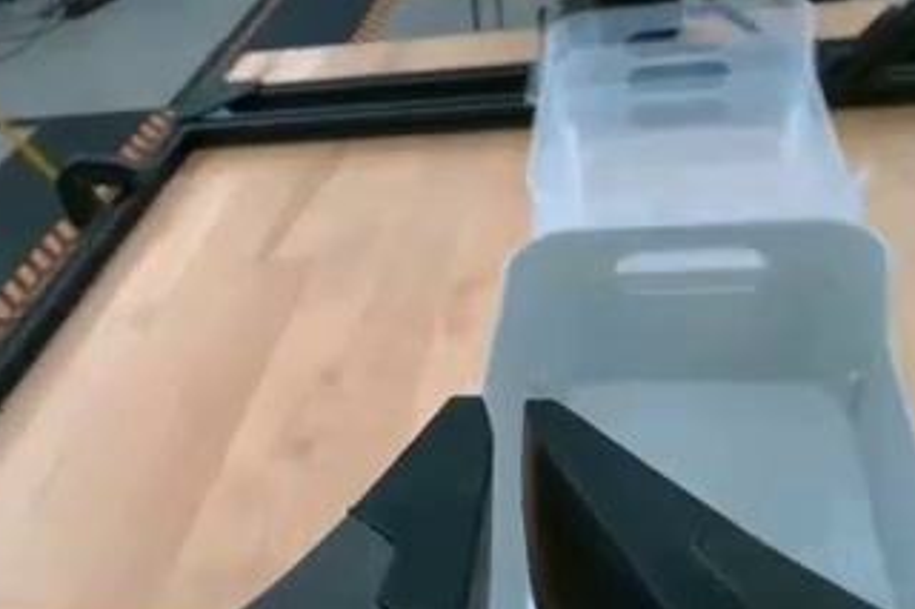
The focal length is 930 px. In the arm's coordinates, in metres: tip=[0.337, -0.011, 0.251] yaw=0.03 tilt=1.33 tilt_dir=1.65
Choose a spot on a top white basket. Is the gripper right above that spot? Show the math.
Top white basket: pixel (681, 124)
Spot straight below the gripper: below the picture
Gap right in the picture ≈ 0.106 m
Gap up in the picture ≈ 0.392 m
Picture right, in the arm's axes = (cos(yaw), sin(yaw)) = (cos(0.03), sin(0.03)) = (1.000, 0.030)
Picture up, in the arm's axes = (-sin(yaw), cos(yaw)) = (-0.030, 1.000)
Move = gap right * picture right + gap up * picture up = 0.106 * (1.000, 0.030) + 0.392 * (-0.030, 1.000) = (0.094, 0.395) m
New position = tip + move = (0.337, -0.011) + (0.094, 0.395) = (0.431, 0.384) m
Length of the move = sqrt(0.094^2 + 0.395^2) = 0.406 m
Lined up (within 0.02 m)? 0.406 >= 0.02, so no
